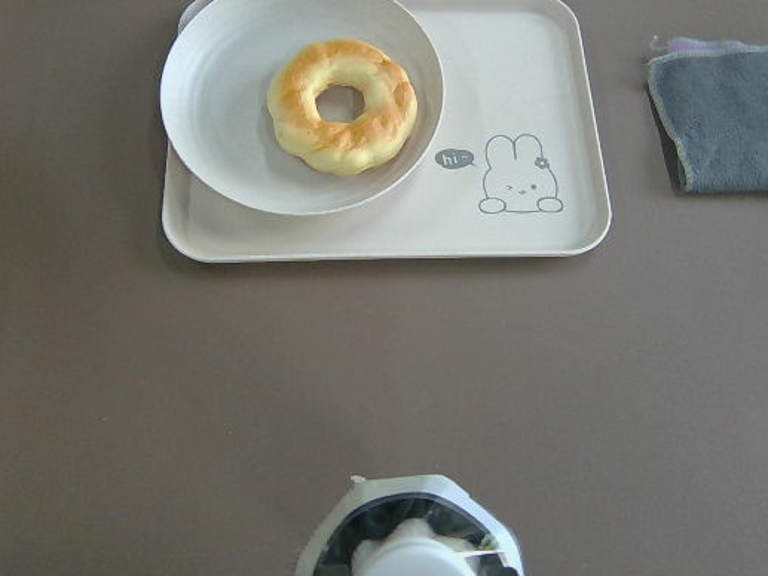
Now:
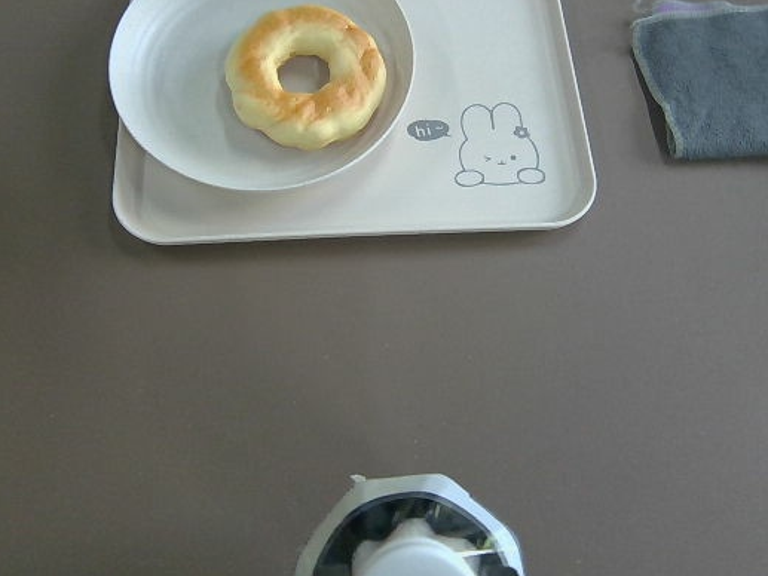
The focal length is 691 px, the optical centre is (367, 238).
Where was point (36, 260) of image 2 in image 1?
[92, 273]
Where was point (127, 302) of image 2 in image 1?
[175, 314]
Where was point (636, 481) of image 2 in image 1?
[639, 493]
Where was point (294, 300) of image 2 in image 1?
[329, 317]
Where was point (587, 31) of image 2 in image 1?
[606, 67]
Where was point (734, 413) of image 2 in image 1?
[732, 432]
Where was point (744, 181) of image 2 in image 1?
[749, 215]
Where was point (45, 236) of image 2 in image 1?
[100, 251]
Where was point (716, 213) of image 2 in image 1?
[722, 244]
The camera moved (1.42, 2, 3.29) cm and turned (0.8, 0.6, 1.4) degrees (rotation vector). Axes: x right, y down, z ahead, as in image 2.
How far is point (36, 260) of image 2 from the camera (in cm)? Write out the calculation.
Match in image 1: (92, 273)
Lens distortion: small
With the camera's turn undone = (92, 273) rotated by (-0.8, -0.6, -1.4) degrees = (84, 290)
Parallax in x = 84 − 36 = 48 px
Pixels from centre = 84 − 367 = -283 px
Depth = (focal length × move right − pixels from centre × move ahead) ÷ parallax = (691 × 1.42 − (-283) × 3.29) ÷ 48 = (981.22 − (-931.07)) ÷ 48 = 1912.29 ÷ 48 = 39.8 cm
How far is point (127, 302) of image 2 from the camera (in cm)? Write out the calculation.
Match in image 1: (175, 314)
Lens distortion: small
With the camera's turn undone = (175, 314) rotated by (-0.8, -0.6, -1.4) degrees = (169, 329)
Parallax in x = 169 − 127 = 42 px
Pixels from centre = 169 − 367 = -198 px
Depth = (focal length × move right − pixels from centre × move ahead) ÷ parallax = (691 × 1.42 − (-198) × 3.29) ÷ 42 = (981.22 − (-651.42)) ÷ 42 = 1632.64 ÷ 42 = 38.9 cm
